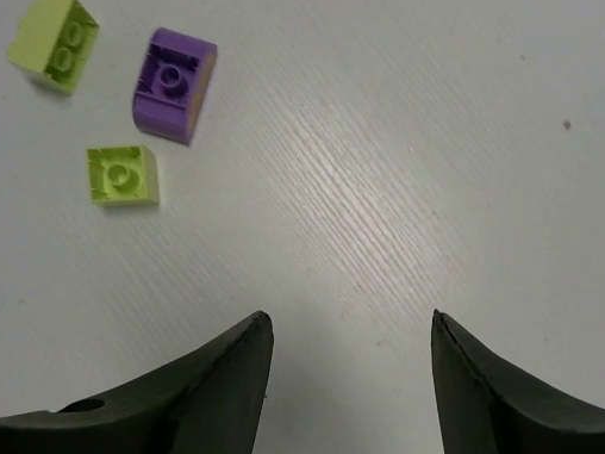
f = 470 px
Suppose the purple lego at x=178, y=64 and the lime green curved brick at x=56, y=32 swapped positions. From the camera's view, which side of the purple lego at x=178, y=64 would the lime green curved brick at x=56, y=32 sit on, left or right?
right
If a tool sweeps the lime green curved brick at x=56, y=32 rightward in the camera image, does the lime green curved brick at x=56, y=32 get closer to the purple lego at x=178, y=64?
yes
